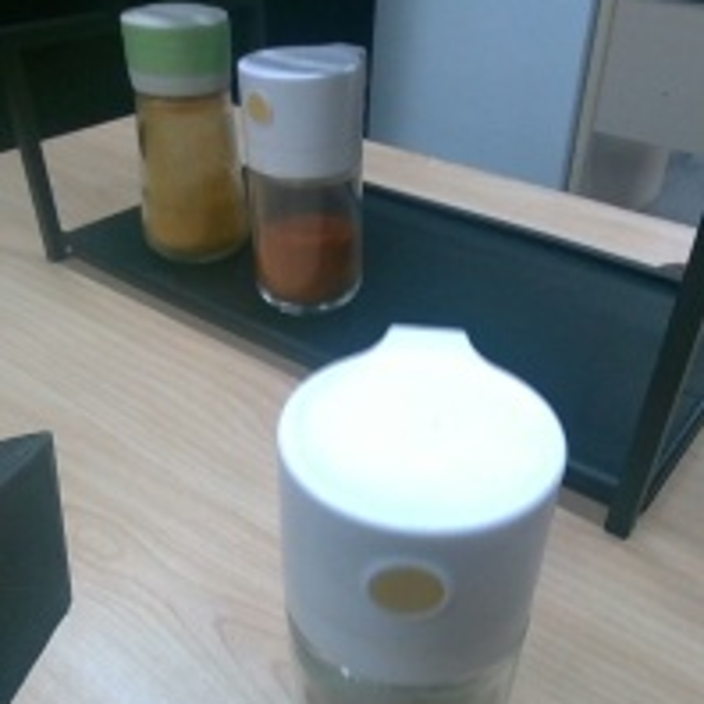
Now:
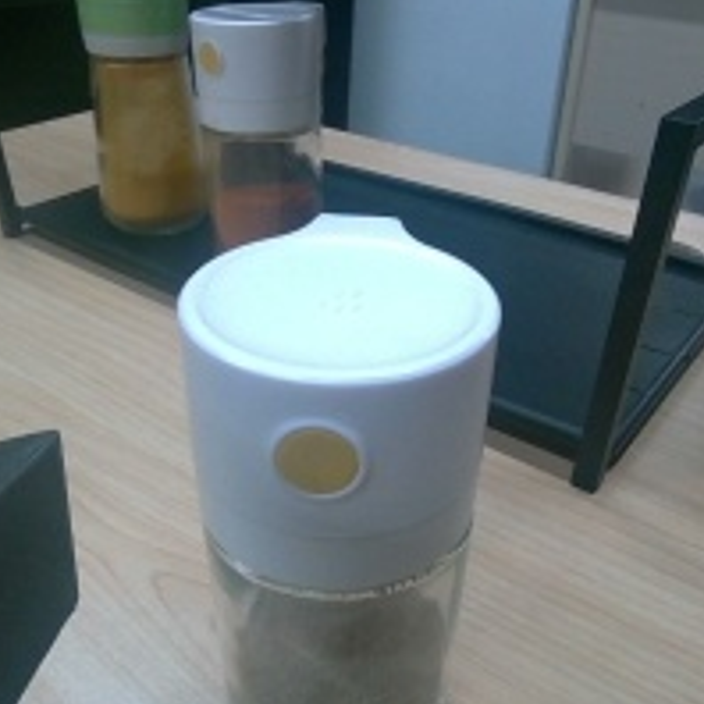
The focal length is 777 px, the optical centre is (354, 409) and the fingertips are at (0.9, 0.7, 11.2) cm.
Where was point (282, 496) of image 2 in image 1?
[372, 614]
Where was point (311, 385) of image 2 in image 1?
[408, 533]
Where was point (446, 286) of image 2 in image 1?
[518, 417]
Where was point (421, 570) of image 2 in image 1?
[486, 668]
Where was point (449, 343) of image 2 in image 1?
[526, 485]
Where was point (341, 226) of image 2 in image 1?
[412, 341]
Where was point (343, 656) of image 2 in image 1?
out of view
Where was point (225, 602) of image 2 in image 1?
[303, 676]
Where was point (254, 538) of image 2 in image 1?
[341, 641]
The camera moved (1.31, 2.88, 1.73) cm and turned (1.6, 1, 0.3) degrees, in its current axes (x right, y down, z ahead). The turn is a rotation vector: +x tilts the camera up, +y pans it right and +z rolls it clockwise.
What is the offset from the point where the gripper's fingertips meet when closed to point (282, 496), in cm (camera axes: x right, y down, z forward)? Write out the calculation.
In image 1: (372, 614)
Lens distortion: small
Corrected for the turn = (372, 614) rotated by (-1.6, -1, -0.3) degrees = (360, 637)
Shift in y = 637 - 496 = 141 px
Pixels from centre = 637 - 409 = 228 px
Depth = (focal length * move down - pixels from centre * move ahead) / shift = (777 * 2.88 - 228 * 1.73) / 141 = (2237.76 - 394.44) / 141 = 1843.32 / 141 = 13.1 cm
Right of the camera = (x - centre x) * depth / focal length = (282 - 354) * 13.1 / 777 = -1.2 cm
Down from the camera = (y - centre y) * depth / focal length = (496 - 409) * 13.1 / 777 = 1.5 cm
Offset = (right, down, depth) - fingertips = (-1.2, 1.5, 13.1) - (0.9, 0.7, 11.2) = (-2.1, 0.8, 1.9) cm
Would closing now pinch that exact spot? no
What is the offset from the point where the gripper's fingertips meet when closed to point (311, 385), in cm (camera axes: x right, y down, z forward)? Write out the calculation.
In image 1: (408, 533)
Lens distortion: small
Corrected for the turn = (408, 533) rotated by (-1.6, -1, -0.3) degrees = (395, 555)
Shift in y = 555 - 385 = 170 px
Pixels from centre = 555 - 409 = 146 px
Depth = (focal length * move down - pixels from centre * move ahead) / shift = (777 * 2.88 - 146 * 1.73) / 170 = (2237.76 - 252.58) / 170 = 1985.18 / 170 = 11.7 cm
Right of the camera = (x - centre x) * depth / focal length = (311 - 354) * 11.7 / 777 = -0.6 cm
Down from the camera = (y - centre y) * depth / focal length = (385 - 409) * 11.7 / 777 = -0.4 cm
Offset = (right, down, depth) - fingertips = (-0.6, -0.4, 11.7) - (0.9, 0.7, 11.2) = (-1.5, -1.1, 0.5) cm
Would closing now pinch that exact spot? maybe
